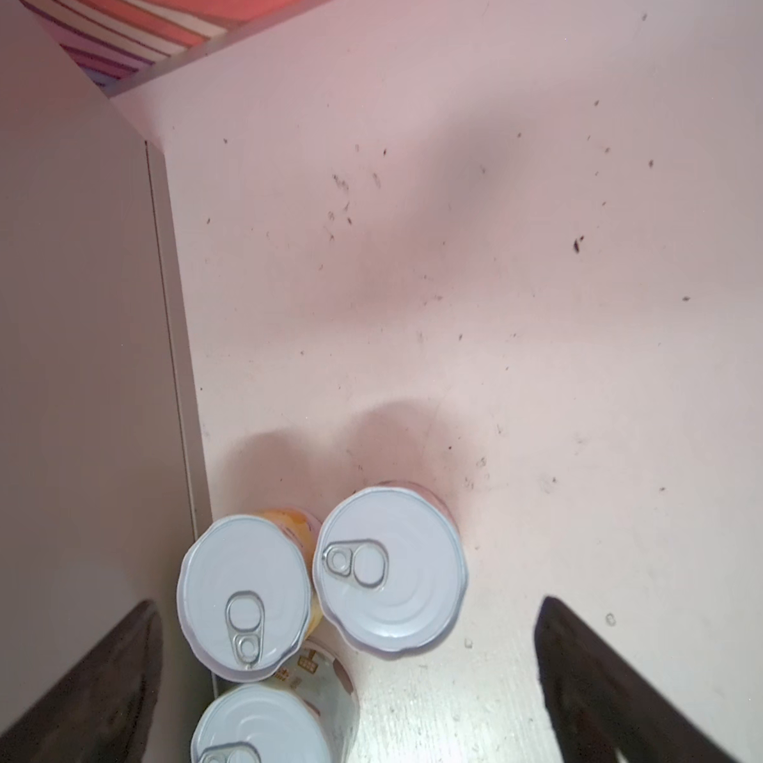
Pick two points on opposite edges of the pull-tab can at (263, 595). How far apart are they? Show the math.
True size ≈ 7.5 cm
Opposite edges: (176, 597), (312, 594)
Size in the image = √((312 − 176)² + (597 − 594)²) = 136 px
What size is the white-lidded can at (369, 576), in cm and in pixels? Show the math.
True size ≈ 7.4 cm
Opposite edges: (317, 591), (462, 550)
Size in the image = √((462 − 317)² + (591 − 550)²) = 151 px
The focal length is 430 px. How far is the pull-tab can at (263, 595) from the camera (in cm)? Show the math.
Distance from the camera = focal length × true size ÷ size in the image = 430 × 7.5 ÷ 136 = 23.7 cm
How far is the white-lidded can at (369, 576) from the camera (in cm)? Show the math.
Distance from the camera = focal length × true size ÷ size in the image = 430 × 7.4 ÷ 151 = 21.1 cm
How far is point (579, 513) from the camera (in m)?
0.247
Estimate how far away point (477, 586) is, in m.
0.253
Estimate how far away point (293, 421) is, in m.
0.297
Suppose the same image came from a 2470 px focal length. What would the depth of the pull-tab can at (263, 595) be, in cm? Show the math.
Distance from the camera = focal length × true size ÷ size in the image = 2470 × 7.5 ÷ 136 = 136.2 cm
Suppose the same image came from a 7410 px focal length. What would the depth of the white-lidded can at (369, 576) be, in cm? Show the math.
Distance from the camera = focal length × true size ÷ size in the image = 7410 × 7.4 ÷ 151 = 363.1 cm
